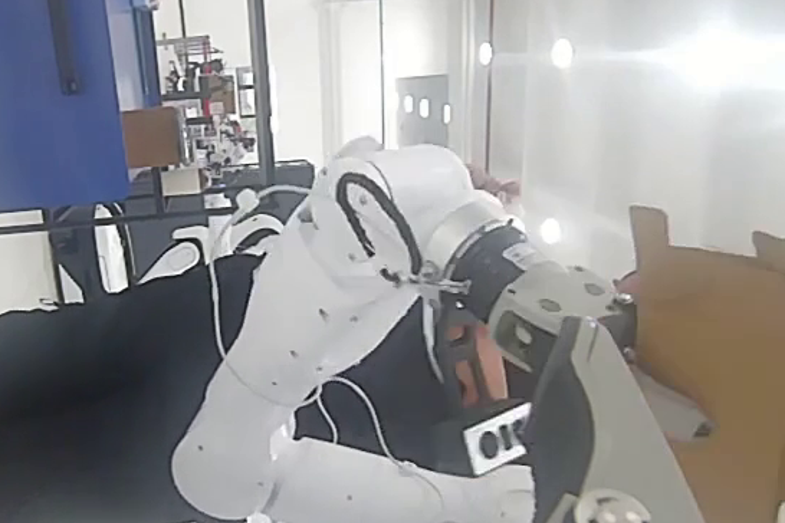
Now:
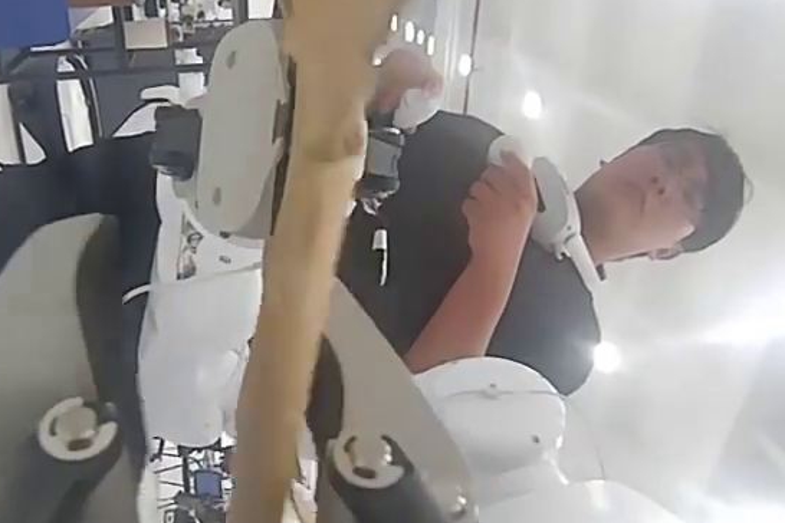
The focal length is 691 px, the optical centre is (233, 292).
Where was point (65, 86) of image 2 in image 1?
[102, 231]
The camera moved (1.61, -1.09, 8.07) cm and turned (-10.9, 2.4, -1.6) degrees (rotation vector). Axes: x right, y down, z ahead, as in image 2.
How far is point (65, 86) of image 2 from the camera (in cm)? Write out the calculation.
In image 1: (102, 231)
Lens distortion: small
Without the rotation = (102, 231) rotated by (10.9, -2.4, 1.6) degrees = (70, 89)
Parallax in x = 70 - 65 = 5 px, too small to triangulate
Depth: about 329.7 cm
